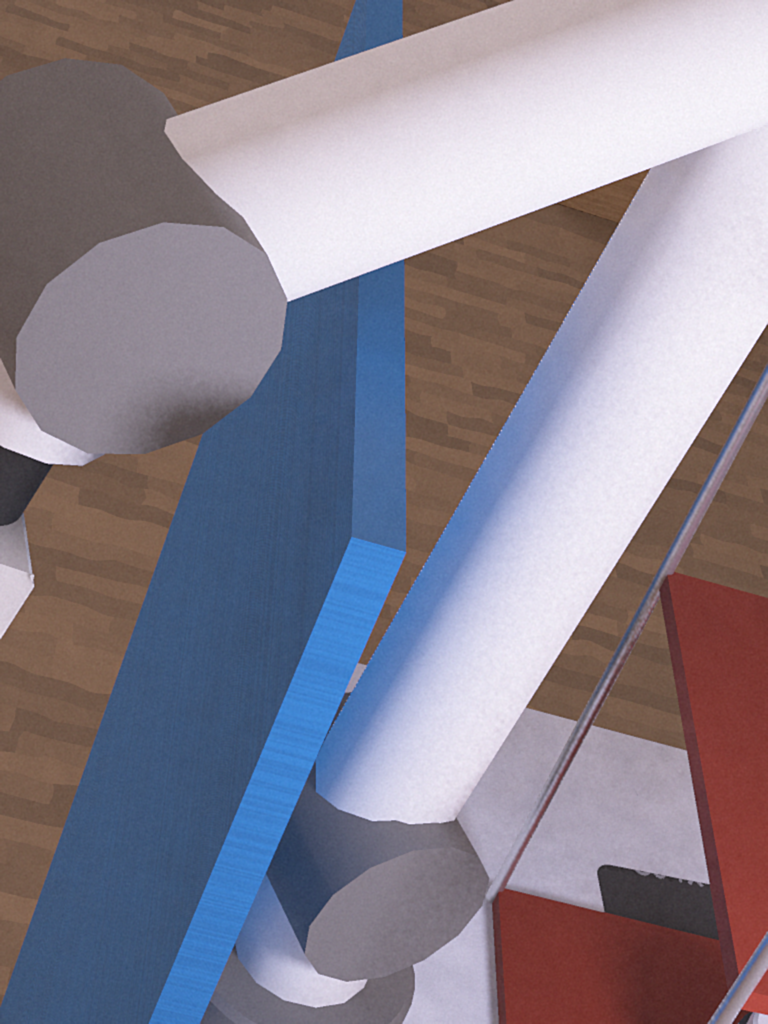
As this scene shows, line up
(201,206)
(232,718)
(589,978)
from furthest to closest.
1. (589,978)
2. (232,718)
3. (201,206)

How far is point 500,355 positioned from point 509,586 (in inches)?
95.80

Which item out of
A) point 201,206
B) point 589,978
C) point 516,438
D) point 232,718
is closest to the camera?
point 201,206

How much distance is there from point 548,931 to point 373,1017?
168mm

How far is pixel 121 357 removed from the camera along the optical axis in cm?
75.1

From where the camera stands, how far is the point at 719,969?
129.7 cm

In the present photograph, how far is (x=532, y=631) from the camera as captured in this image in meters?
0.995

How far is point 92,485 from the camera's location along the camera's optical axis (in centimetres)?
276.5

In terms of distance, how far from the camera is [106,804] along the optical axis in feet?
4.238

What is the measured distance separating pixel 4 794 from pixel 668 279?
1534 millimetres

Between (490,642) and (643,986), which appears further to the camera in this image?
(643,986)

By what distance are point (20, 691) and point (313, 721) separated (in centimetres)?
168.1

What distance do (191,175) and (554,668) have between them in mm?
2081

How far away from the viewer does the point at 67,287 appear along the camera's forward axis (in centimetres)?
72.1

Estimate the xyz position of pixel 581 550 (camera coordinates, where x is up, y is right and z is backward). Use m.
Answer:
(-0.018, 0.090, -0.970)

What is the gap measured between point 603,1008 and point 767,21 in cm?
64.0

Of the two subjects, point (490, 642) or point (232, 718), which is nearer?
point (232, 718)

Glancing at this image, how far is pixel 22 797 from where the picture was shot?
90.06 inches

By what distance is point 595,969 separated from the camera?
1.261 meters

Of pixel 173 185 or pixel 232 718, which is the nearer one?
pixel 173 185

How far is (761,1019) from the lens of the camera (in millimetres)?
1124

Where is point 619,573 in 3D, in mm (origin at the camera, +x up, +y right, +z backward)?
(-87, 334, -3015)

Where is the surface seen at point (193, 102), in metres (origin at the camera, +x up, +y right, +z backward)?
(0.721, -0.335, -3.738)
